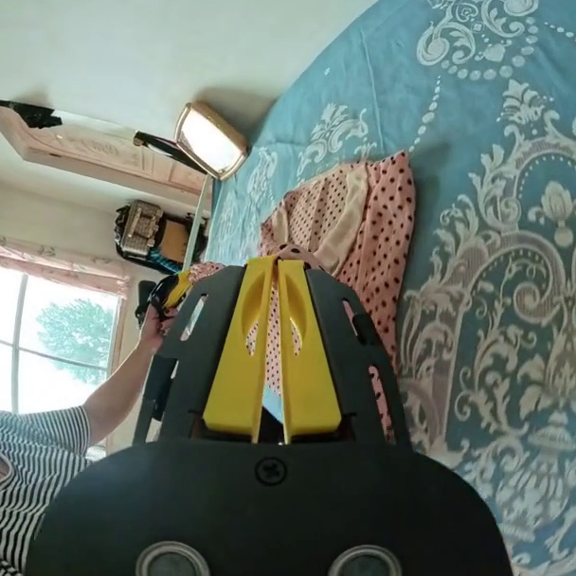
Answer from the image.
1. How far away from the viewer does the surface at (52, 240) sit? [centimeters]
302.4 cm
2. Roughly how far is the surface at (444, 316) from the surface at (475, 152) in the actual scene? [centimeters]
24.1 cm
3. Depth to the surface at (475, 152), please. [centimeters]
30.0 cm
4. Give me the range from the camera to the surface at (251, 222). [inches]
42.4 in
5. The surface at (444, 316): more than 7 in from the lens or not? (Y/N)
Y
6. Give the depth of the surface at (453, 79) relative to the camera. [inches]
12.7 in
